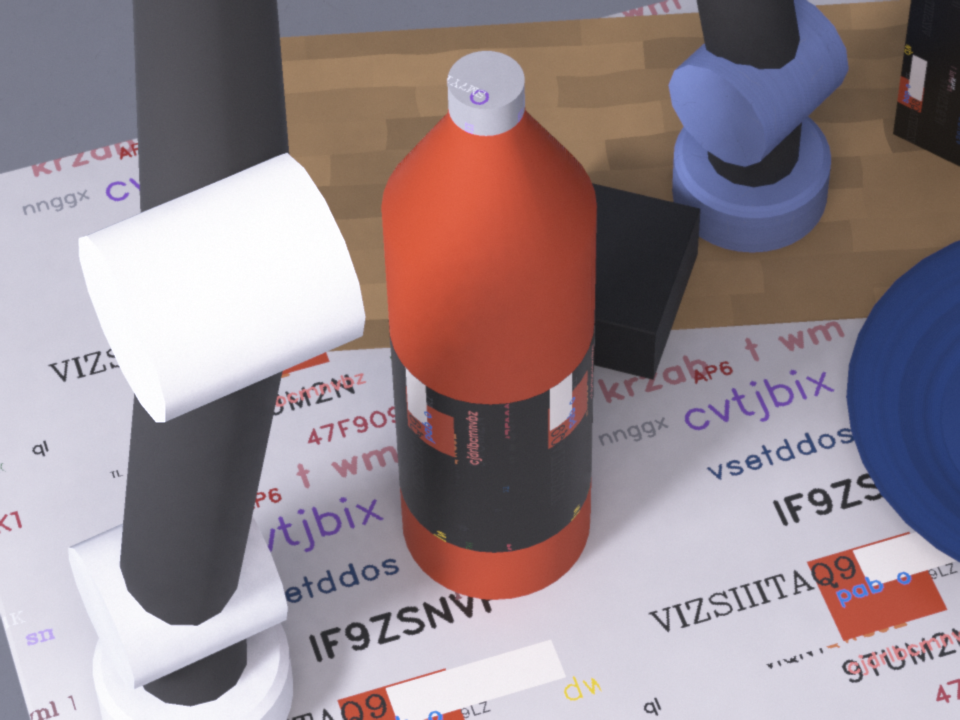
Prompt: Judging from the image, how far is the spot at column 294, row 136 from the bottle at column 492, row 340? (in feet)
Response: 1.2

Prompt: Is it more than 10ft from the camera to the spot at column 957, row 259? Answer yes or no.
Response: No

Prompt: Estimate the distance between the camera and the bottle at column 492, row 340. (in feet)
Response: 4.3

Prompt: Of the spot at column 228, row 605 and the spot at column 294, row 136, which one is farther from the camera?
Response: spot at column 294, row 136

